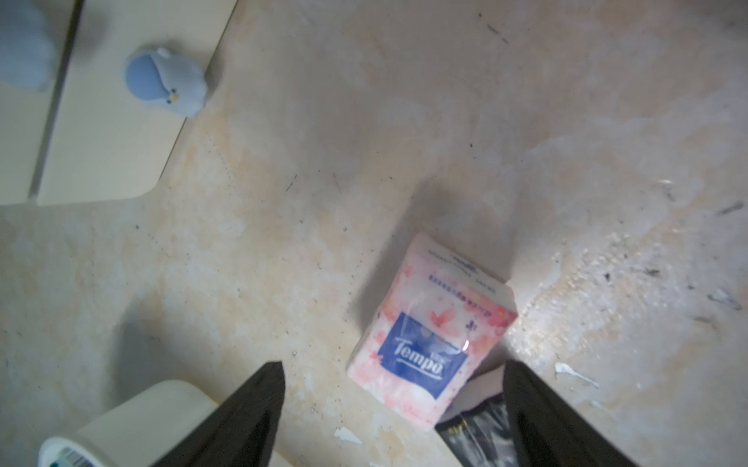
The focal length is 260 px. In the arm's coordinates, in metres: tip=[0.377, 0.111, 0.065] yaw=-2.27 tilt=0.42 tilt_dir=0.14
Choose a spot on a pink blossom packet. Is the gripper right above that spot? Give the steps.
Pink blossom packet: at (433, 335)
Spot straight below the gripper: (401, 336)
Gap right in the picture: about 0.014 m
Gap up in the picture: about 0.003 m
Picture right, in the arm's axes = (cos(yaw), sin(yaw)) = (cos(-2.27), sin(-2.27)) = (-0.644, -0.765)
Picture up, in the arm's axes = (-sin(yaw), cos(yaw)) = (0.765, -0.644)
Move = gap right * picture right + gap up * picture up = 0.014 * (-0.644, -0.765) + 0.003 * (0.765, -0.644) = (-0.007, -0.013) m
New position = tip + move = (0.377, 0.111) + (-0.007, -0.013) = (0.370, 0.098) m
Length of the move = sqrt((-0.007)^2 + (-0.013)^2) = 0.015 m
Lined up (within 0.02 m)? 0.015 < 0.02, so yes
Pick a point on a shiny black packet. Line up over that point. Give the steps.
Shiny black packet: at (478, 436)
Spot straight below the gripper: (401, 336)
Gap right in the picture: about 0.036 m
Gap up in the picture: about -0.046 m
Picture right, in the arm's axes = (cos(yaw), sin(yaw)) = (cos(-2.27), sin(-2.27)) = (-0.644, -0.765)
Picture up, in the arm's axes = (-sin(yaw), cos(yaw)) = (0.765, -0.644)
Move = gap right * picture right + gap up * picture up = 0.036 * (-0.644, -0.765) + (-0.046) * (0.765, -0.644) = (-0.058, 0.002) m
New position = tip + move = (0.377, 0.111) + (-0.058, 0.002) = (0.319, 0.113) m
Length of the move = sqrt((-0.058)^2 + 0.002^2) = 0.058 m
Lined up before moving (within 0.02 m)? 0.058 >= 0.02, so no
